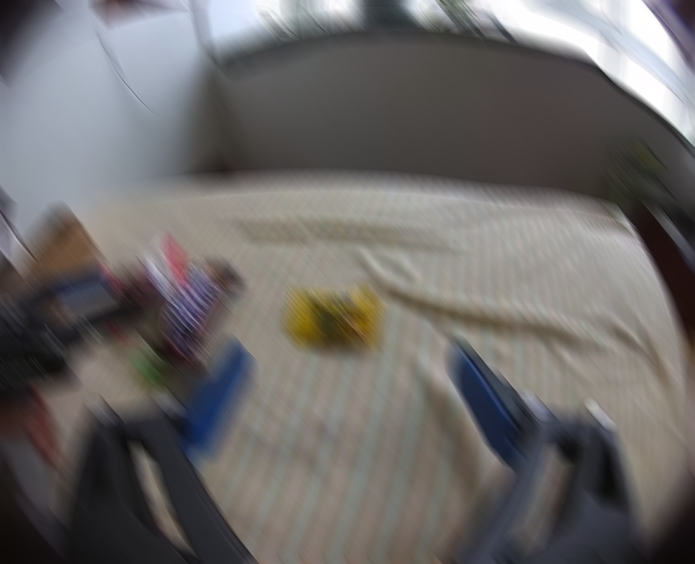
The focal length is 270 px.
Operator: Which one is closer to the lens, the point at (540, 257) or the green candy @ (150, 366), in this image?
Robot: green candy @ (150, 366)
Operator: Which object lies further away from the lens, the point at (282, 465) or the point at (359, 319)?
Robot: point at (359, 319)
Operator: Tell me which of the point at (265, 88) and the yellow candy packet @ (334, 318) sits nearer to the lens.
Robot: yellow candy packet @ (334, 318)
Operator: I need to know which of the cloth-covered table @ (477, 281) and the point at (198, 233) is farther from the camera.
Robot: point at (198, 233)
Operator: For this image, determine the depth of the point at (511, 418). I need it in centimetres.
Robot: 6.2
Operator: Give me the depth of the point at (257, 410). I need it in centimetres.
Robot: 11.6
